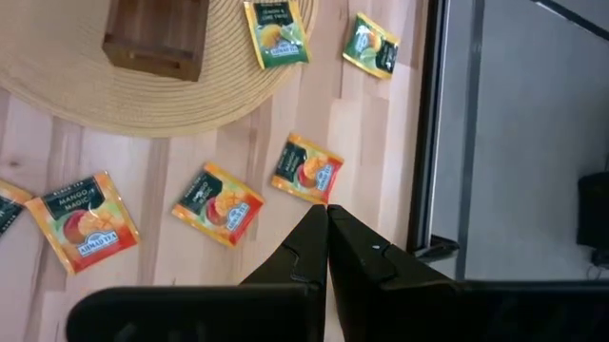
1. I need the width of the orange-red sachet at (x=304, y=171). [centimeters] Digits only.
7.5
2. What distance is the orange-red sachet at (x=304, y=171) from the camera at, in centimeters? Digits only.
36.8
